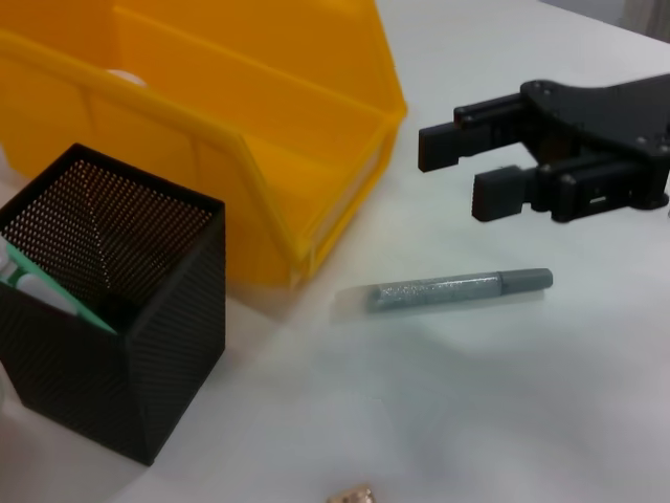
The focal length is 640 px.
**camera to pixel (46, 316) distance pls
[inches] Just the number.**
8.6

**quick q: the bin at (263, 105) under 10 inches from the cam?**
no

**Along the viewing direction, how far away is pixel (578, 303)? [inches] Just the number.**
15.0

